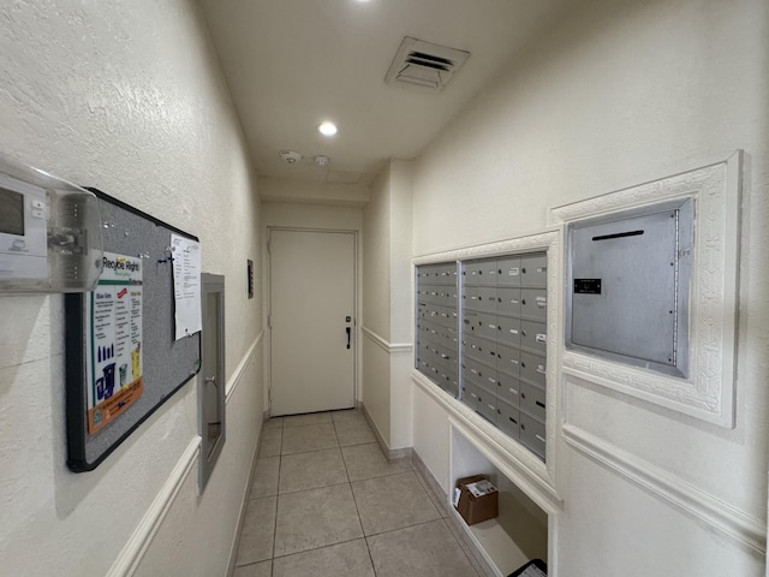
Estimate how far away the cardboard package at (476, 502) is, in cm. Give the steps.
Opposite edges: (475, 474), (475, 524)
True size ≈ 28.7 cm
Size in the image = 524 - 474 = 50 px
Focal length ≈ 310 px
Distance = focal length * true size / size in the image = 310 * 28.7 / 50 = 177.9 cm
